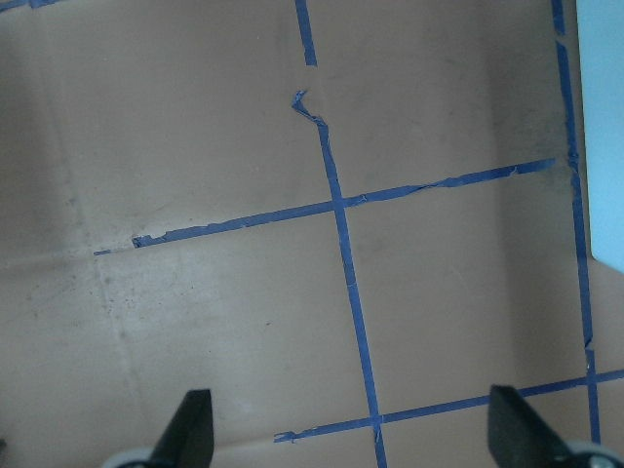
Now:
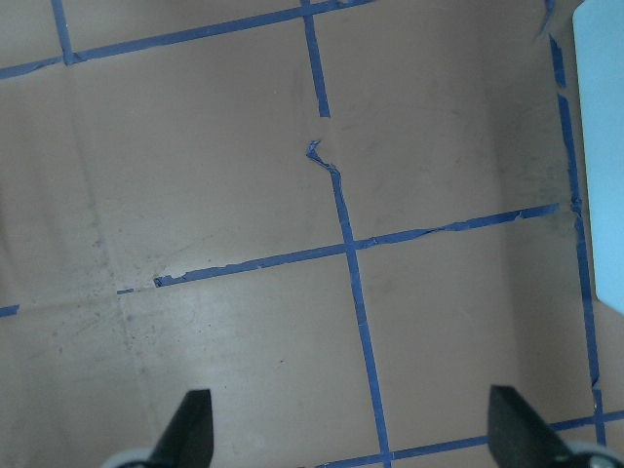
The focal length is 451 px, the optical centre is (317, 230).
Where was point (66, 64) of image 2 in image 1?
[32, 7]
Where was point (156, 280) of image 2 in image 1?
[135, 240]
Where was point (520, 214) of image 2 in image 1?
[515, 170]
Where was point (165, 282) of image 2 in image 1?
[144, 242]
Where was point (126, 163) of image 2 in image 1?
[99, 115]
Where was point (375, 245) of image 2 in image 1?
[365, 202]
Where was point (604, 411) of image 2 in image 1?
[597, 372]
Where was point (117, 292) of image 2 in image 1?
[94, 253]
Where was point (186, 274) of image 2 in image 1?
[167, 234]
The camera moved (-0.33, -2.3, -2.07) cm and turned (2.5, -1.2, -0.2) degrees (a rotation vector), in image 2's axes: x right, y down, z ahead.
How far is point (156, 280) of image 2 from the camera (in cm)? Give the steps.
Match in image 1: (135, 240)
Lens distortion: small
Corrected for the turn = (135, 240) rotated by (-2.5, 1.2, 0.2) degrees = (145, 259)
Shift in y = 259 - 280 = -21 px
Pixels from centre = 259 - 230 = 29 px
Depth = (focal length * move down - pixels from centre * move ahead) / shift = (451 * (-2.3) - 29 * (-2.07)) / (-21) = (-1037.3 - (-60.03)) / (-21) = -977.27 / (-21) = 46.5 cm
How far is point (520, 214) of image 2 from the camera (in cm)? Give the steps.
Match in image 1: (515, 170)
Lens distortion: small
Corrected for the turn = (515, 170) rotated by (-2.5, 1.2, 0.2) degrees = (526, 190)
Shift in y = 190 - 214 = -24 px
Pixels from centre = 190 - 230 = -40 px
Depth = (focal length * move down - pixels from centre * move ahead) / shift = (451 * (-2.3) - (-40) * (-2.07)) / (-24) = (-1037.3 - 82.8) / (-24) = -1120.1 / (-24) = 46.7 cm
